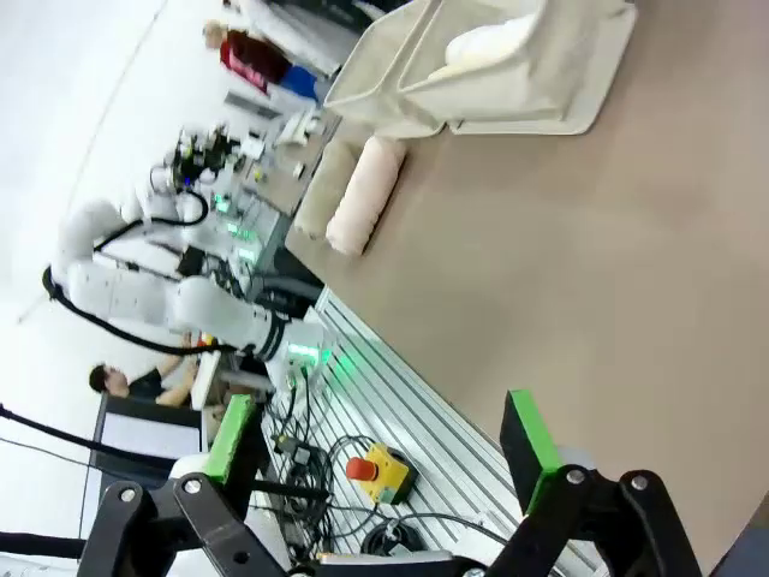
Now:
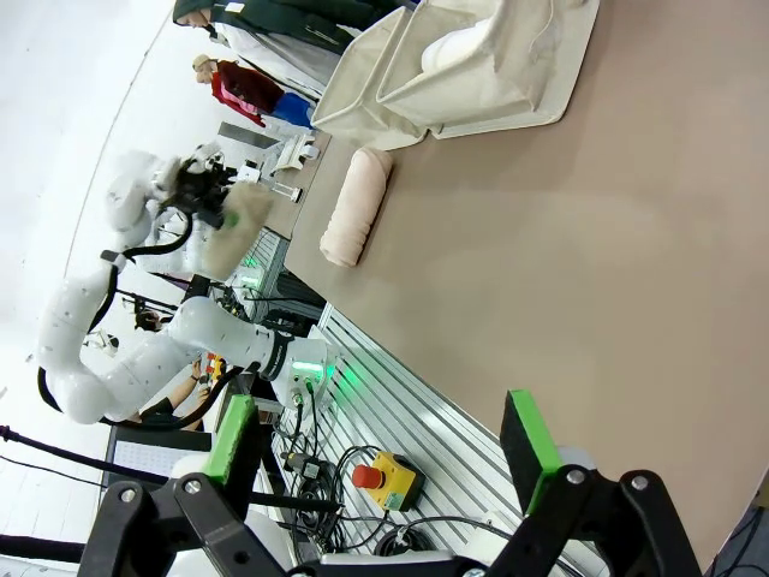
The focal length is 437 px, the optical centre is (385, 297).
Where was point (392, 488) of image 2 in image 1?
[384, 482]
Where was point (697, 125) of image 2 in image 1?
[728, 158]
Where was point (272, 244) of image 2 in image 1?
[271, 219]
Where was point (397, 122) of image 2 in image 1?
[415, 112]
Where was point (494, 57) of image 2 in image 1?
[529, 63]
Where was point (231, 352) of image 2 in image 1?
[227, 333]
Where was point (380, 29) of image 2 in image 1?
[404, 14]
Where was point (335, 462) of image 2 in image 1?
[327, 449]
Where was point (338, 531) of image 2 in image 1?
[326, 519]
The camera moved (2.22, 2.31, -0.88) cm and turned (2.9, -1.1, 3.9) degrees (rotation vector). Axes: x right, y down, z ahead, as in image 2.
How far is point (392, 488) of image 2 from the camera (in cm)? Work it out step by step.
Same point in image 1: (384, 482)
Lens distortion: too large to triangulate
Depth ≈ 65.1 cm
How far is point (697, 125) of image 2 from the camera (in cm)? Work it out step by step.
Same point in image 1: (728, 158)
Lens distortion: too large to triangulate
Depth ≈ 28.6 cm
